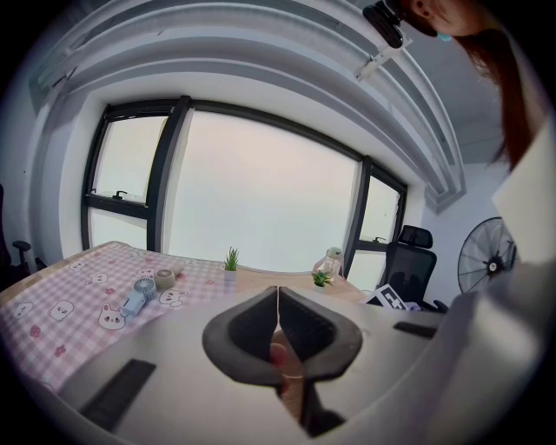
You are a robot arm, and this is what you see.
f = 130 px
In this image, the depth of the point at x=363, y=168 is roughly 112 cm.
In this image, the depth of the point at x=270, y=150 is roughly 95 cm.
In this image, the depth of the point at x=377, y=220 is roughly 132 cm.
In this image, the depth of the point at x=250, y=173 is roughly 94 cm.
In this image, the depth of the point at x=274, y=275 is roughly 64 cm.
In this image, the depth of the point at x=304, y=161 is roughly 103 cm.
